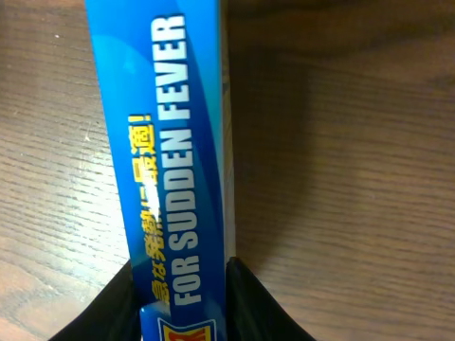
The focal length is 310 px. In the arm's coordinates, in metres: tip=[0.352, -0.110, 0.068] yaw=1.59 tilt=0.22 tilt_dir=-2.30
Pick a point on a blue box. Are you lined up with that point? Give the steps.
Blue box: pixel (160, 50)
Going straight down, the gripper lands at: (183, 282)
Error right in the picture ≈ -0.002 m
Error up in the picture ≈ 0.066 m
Picture right, in the arm's axes = (cos(yaw), sin(yaw)) = (cos(1.59), sin(1.59)) = (-0.019, 1.000)
Picture up, in the arm's axes = (-sin(yaw), cos(yaw)) = (-1.000, -0.019)
Move = error right * picture right + error up * picture up = -0.002 * (-0.019, 1.000) + 0.066 * (-1.000, -0.019) = (-0.066, -0.003) m
New position = tip + move = (0.352, -0.110) + (-0.066, -0.003) = (0.286, -0.113) m
Distance to move = sqrt((-0.066)^2 + (-0.003)^2) = 0.066 m
Lined up (within 0.02 m)? 0.066 >= 0.02, so no
